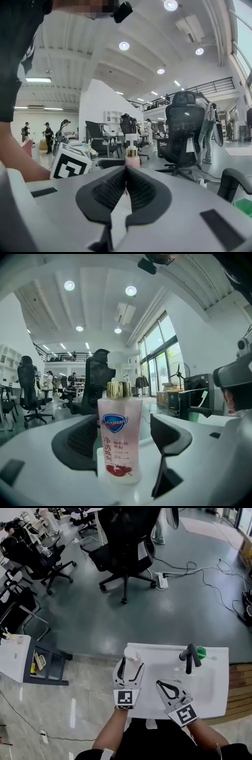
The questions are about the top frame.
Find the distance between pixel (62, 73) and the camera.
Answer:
Somewhere near 186.5 centimetres.
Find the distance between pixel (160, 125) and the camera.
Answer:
Somewhere near 314.3 centimetres.
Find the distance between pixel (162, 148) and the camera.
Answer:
Somewhere near 106.3 centimetres.
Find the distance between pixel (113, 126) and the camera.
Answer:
Somewhere near 422.5 centimetres.
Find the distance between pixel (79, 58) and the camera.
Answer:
Somewhere near 139.1 centimetres.
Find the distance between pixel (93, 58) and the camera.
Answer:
Somewhere near 145.5 centimetres.
